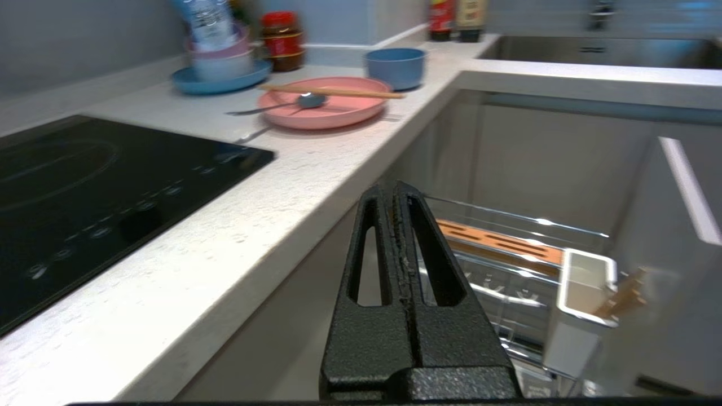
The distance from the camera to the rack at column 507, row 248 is 0.682m.
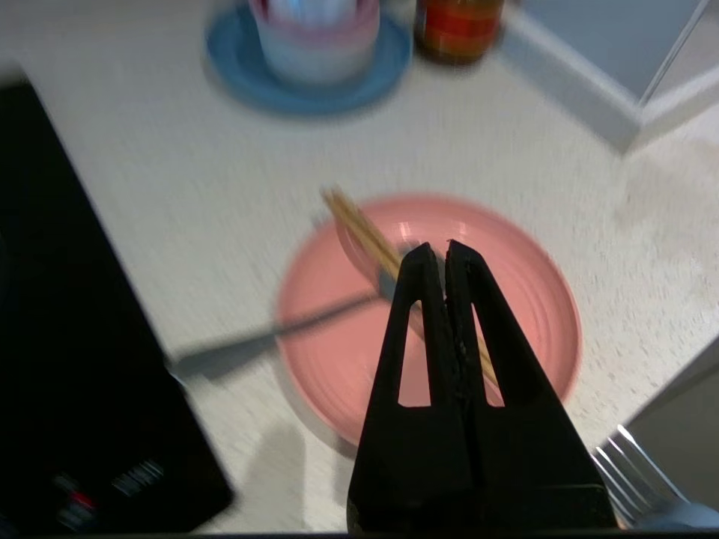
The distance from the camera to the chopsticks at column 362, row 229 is 0.345m.
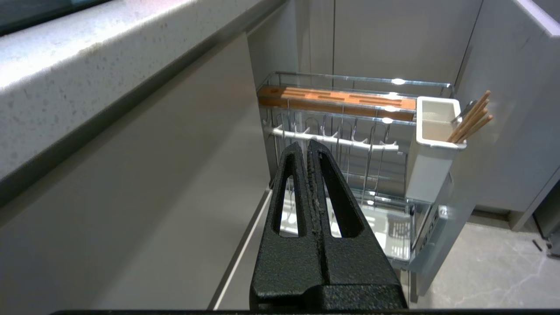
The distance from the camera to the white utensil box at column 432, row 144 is 0.478m.
